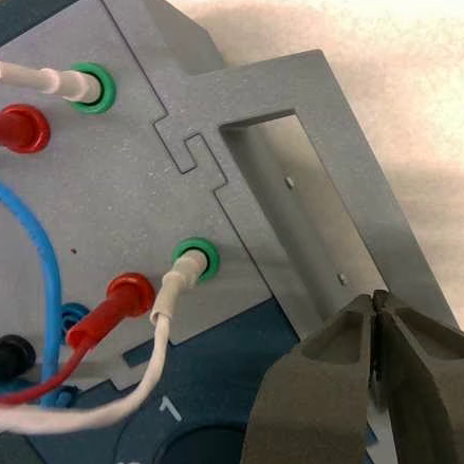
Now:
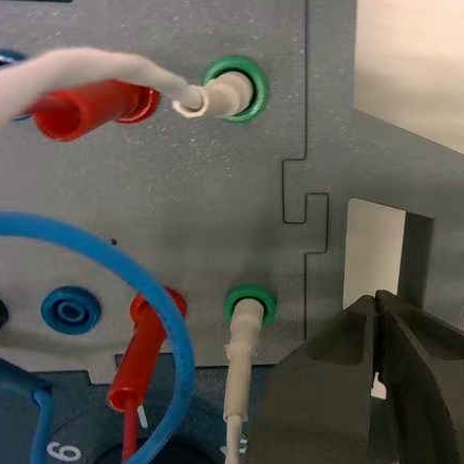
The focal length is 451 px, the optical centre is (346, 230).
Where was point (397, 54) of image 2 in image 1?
out of view
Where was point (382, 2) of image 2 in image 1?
out of view
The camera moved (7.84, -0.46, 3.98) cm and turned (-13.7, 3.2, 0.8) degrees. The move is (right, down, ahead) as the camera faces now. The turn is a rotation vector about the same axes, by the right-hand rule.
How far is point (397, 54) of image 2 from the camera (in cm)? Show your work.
In image 1: out of view, so can't triangulate
Depth by eye: about 17.4 cm
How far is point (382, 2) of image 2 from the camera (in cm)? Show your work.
In image 1: out of view, so can't triangulate
Depth by eye: about 16.5 cm
